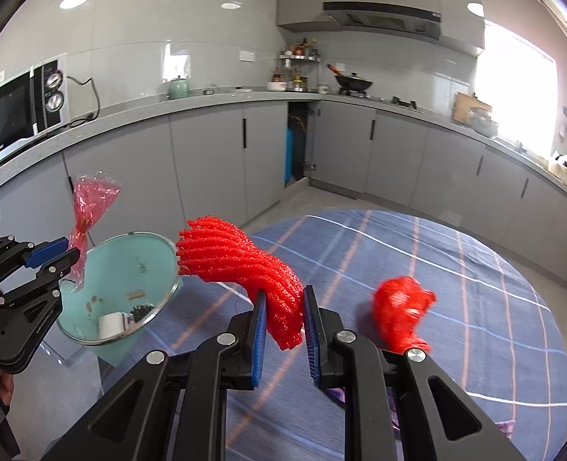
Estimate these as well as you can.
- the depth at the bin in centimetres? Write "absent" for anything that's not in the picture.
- About 37.1 cm.
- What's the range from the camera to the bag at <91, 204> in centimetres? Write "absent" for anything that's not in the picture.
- About 16.8 cm.
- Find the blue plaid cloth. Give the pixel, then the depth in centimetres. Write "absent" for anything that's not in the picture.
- <455, 276>, 27.3 cm
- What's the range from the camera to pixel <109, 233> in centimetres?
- About 63.8 cm.
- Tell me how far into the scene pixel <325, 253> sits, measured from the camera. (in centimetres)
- About 30.7 cm.
